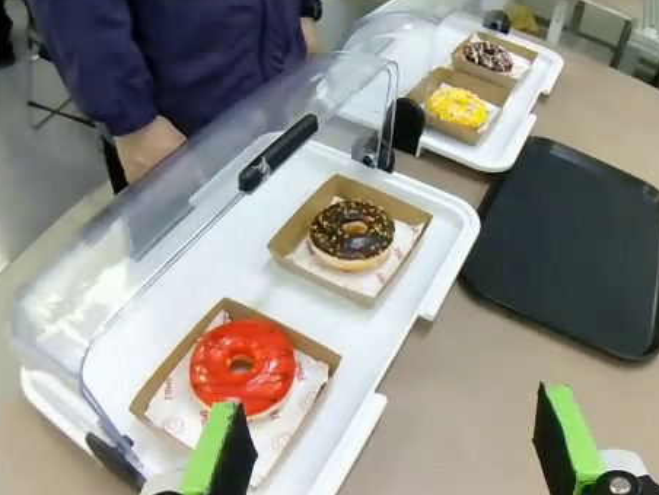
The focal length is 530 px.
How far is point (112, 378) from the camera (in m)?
0.446
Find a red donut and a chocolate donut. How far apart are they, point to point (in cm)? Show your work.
Red donut: at (241, 359), depth ≈ 45.4 cm
Chocolate donut: at (352, 232), depth ≈ 57.0 cm
Difference across the image ≈ 15.0 cm
Depth difference = 57.0 − 45.4 = 11.6 cm
Total distance = √(difference across the image² + depth difference²) = √(15.0² + 11.6²) = 19.0 cm
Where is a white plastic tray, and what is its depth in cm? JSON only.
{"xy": [228, 262], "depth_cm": 55.2}
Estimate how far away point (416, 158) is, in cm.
71.8
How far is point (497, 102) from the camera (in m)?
0.828
